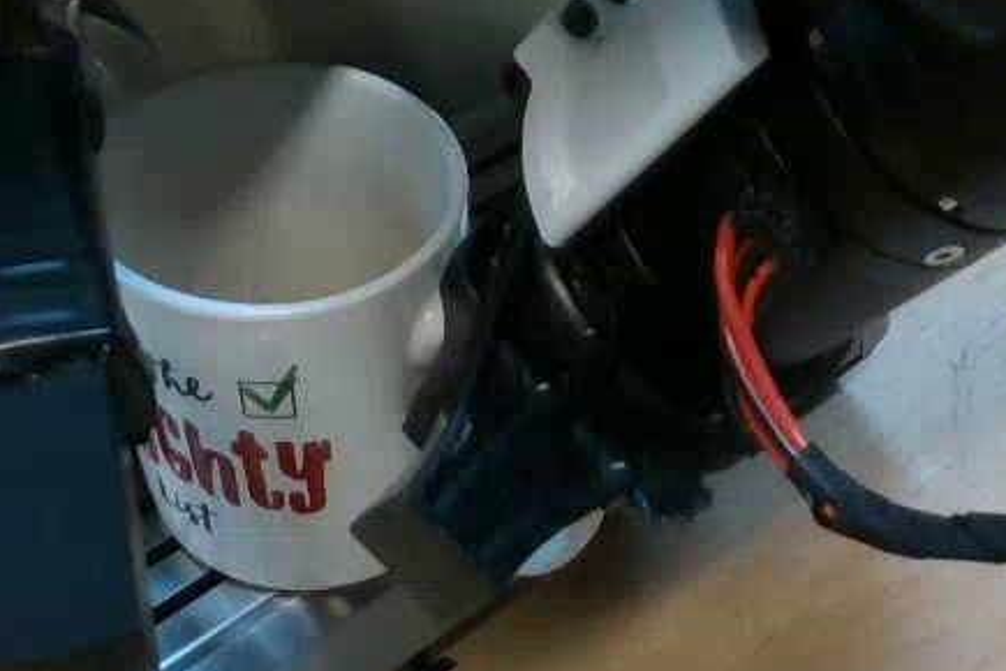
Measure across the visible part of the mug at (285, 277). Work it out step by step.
True size: about 12.0 cm
Endpoints: (285, 65), (285, 588)
Size in pixels = 588 - 65 = 523 px
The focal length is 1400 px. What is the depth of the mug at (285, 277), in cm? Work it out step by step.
Distance from the camera = focal length * true size / size in pixels = 1400 * 12.0 / 523 = 32.1 cm
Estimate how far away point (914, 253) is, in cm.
20.7
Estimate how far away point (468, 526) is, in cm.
20.8
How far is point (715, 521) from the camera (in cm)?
43.3
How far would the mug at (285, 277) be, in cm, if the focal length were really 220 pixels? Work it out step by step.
Distance from the camera = focal length * true size / size in pixels = 220 * 12.0 / 523 = 5.0 cm
